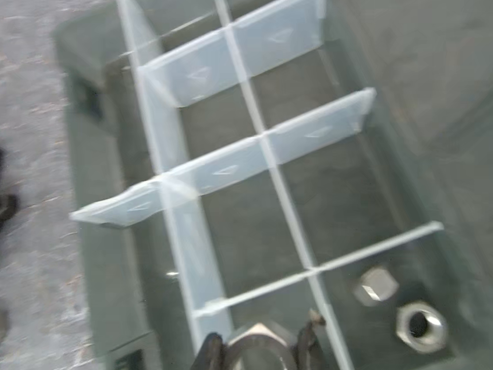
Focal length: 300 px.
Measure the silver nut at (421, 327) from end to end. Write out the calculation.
True span ~ 2.6 cm
Opposite edges: (396, 327), (447, 327)
Apparent span = 447 - 396 = 51 px
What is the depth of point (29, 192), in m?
0.262
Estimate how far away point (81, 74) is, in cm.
23.8
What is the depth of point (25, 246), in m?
0.250
